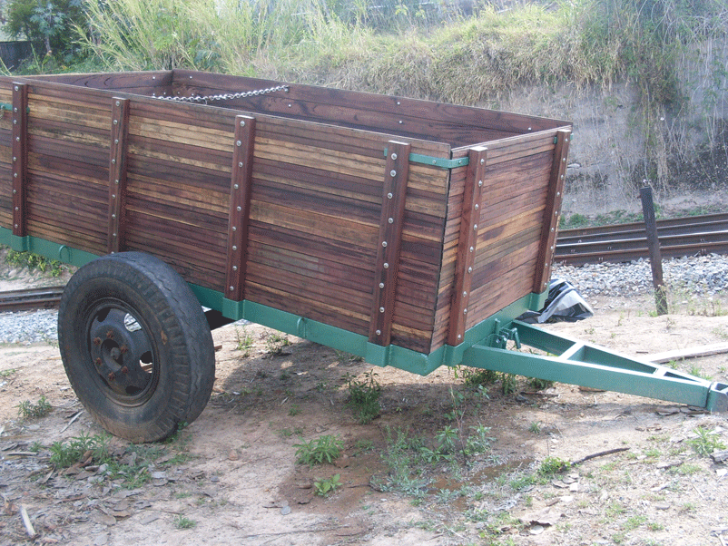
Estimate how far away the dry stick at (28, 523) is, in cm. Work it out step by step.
Edge pixels: (20, 505), (33, 538)
Physical size ≈ 17.8 cm
Apparent size = √((33 - 20)² + (538 - 505)²) = 35 px
Focal length ≈ 660 px
Depth = focal length × physical size / apparent size = 660 × 17.8 / 35 = 335.7 cm
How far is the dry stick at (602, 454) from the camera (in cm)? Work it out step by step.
Edge pixels: (570, 464), (629, 446)
Physical size ≈ 32.5 cm
Apparent size = √((629 - 570)² + (464 - 446)²) = 62 px
Depth = focal length × physical size / apparent size = 660 × 32.5 / 62 = 346.0 cm
